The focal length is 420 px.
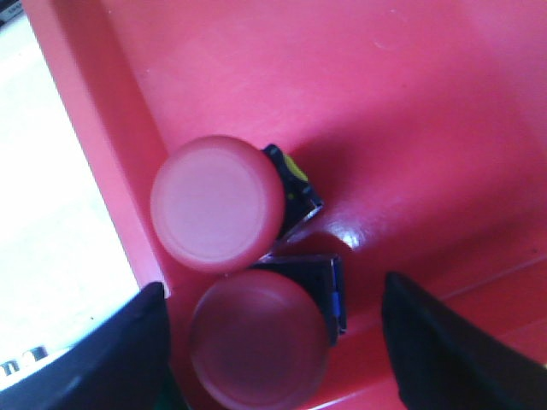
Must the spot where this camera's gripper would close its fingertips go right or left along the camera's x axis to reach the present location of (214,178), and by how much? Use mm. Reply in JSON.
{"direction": "left", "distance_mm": 18}

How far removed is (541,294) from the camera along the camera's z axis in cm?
14.6

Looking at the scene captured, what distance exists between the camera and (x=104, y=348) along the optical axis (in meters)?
0.080

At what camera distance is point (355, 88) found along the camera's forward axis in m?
0.183

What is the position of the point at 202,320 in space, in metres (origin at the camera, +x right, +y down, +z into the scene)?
(-0.019, 0.034, 0.114)

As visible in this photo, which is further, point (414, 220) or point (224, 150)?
point (414, 220)

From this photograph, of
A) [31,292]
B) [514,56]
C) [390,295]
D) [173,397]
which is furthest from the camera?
[31,292]

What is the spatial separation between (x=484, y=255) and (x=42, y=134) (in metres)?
0.219

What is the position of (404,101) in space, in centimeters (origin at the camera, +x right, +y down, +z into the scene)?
(5.6, -3.9, 17.8)

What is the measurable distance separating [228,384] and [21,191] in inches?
6.83

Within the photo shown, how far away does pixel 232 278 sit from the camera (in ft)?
0.376

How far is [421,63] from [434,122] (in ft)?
0.083

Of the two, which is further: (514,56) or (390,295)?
(514,56)

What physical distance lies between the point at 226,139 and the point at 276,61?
0.090 metres

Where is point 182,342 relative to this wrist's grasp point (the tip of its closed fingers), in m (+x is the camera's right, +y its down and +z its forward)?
(-0.035, 0.022, 0.038)

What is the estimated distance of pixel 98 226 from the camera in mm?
214

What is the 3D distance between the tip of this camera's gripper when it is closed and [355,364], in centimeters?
6.2

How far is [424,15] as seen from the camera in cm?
17.7

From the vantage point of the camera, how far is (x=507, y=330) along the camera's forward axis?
0.456 feet

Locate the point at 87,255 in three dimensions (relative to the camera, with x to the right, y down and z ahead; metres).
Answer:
(-0.093, 0.031, 0.215)

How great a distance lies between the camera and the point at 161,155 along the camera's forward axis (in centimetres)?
19.8

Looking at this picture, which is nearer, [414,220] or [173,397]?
[173,397]

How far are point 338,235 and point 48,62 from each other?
0.483 ft

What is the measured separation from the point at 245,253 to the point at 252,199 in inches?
0.57

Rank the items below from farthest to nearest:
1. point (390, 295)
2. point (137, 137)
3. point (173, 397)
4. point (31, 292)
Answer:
point (31, 292) → point (137, 137) → point (173, 397) → point (390, 295)

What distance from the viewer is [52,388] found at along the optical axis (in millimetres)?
68

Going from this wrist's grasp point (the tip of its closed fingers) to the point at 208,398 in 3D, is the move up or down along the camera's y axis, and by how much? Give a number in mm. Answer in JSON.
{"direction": "down", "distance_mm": 37}
